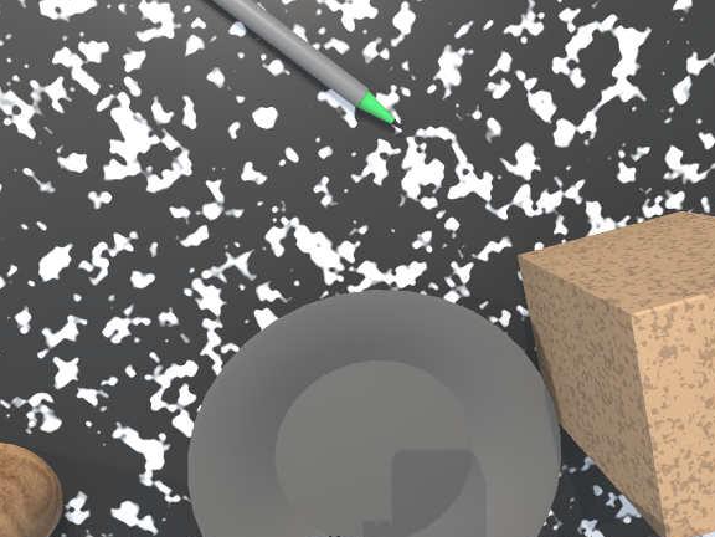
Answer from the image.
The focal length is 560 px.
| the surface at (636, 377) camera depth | 16 cm |
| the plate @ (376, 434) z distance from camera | 24 cm |
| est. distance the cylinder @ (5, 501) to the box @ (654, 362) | 23 cm |
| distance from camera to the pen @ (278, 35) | 20 cm |
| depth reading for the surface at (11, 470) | 22 cm |
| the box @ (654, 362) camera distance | 15 cm |
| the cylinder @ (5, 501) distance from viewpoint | 21 cm |
